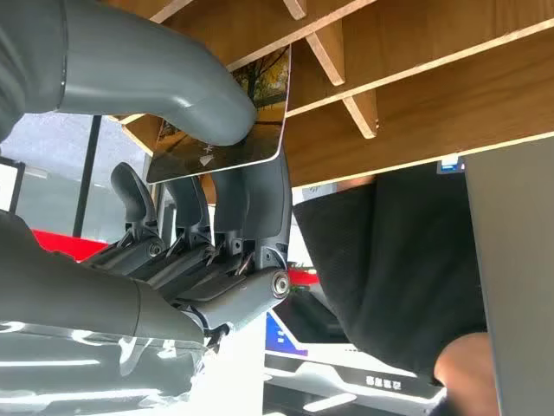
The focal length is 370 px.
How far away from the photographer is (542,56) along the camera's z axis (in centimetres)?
11.9

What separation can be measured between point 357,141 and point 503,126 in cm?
4.8

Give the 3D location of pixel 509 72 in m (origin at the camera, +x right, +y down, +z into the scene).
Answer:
(0.073, -0.043, 0.123)

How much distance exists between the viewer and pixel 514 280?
0.583 feet

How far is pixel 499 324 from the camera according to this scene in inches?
6.79

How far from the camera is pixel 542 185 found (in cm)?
18.7

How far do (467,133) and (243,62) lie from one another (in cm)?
7.8

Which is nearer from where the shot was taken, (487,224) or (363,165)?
(363,165)

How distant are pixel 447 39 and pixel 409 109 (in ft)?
0.11

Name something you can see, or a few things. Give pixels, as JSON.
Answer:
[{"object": "card", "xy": [250, 149]}]

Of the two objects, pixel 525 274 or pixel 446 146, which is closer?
pixel 446 146

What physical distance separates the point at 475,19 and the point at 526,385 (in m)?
0.14

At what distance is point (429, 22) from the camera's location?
11.3cm

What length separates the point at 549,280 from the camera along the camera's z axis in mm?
171

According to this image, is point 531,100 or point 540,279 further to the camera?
point 540,279

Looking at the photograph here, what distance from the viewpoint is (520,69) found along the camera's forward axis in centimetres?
12.1

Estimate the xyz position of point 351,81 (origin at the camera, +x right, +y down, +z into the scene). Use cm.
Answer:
(2.4, -4.1, 12.4)

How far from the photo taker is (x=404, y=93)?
14.2 cm
